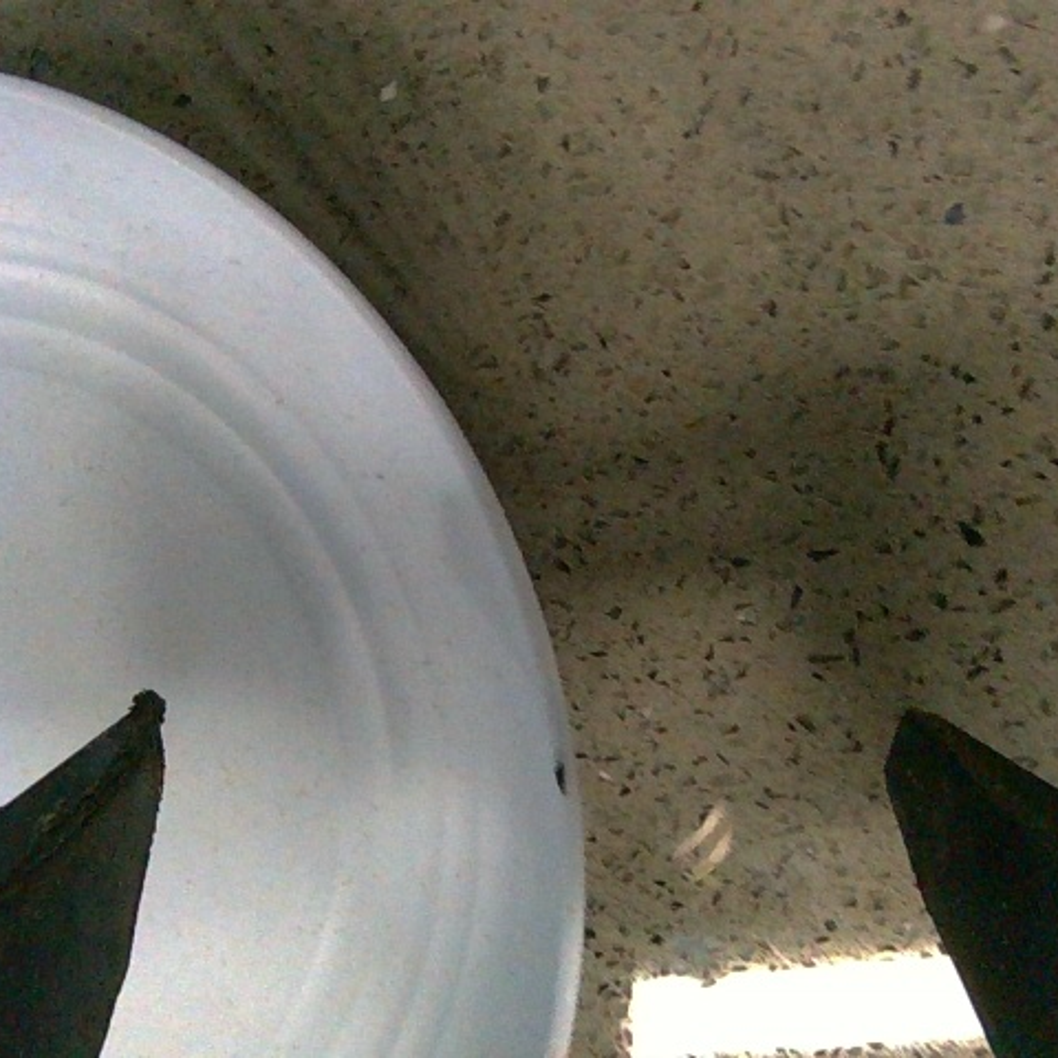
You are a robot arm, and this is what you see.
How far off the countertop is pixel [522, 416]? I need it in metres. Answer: Relative to the countertop, the height of pixel [522, 416] is 0.000 m.
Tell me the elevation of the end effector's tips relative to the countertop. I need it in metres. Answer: The tool tip's height over the countertop is 0.032 m.
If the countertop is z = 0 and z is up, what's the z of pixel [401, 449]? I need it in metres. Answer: Pixel [401, 449] is 0.018 m above the countertop.
